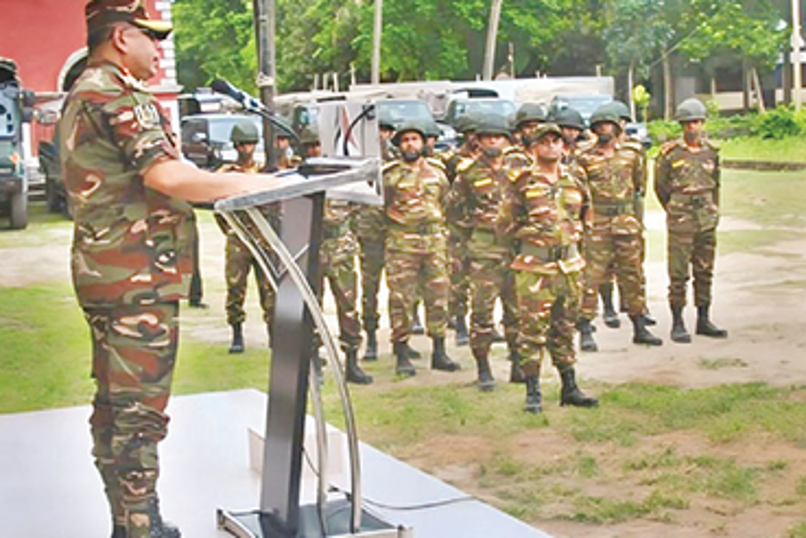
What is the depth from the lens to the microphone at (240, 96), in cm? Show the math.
Edge pixels: (211, 80), (263, 110)
Physical span parallel to the image plane ≈ 13.1 cm
Span in pixels = √((263 − 211)² + (110 − 80)²) = 60 px
Focal length ≈ 1690 px
Distance from the camera = focal length × physical span ÷ span in pixels = 1690 × 13.1 ÷ 60 = 369.0 cm
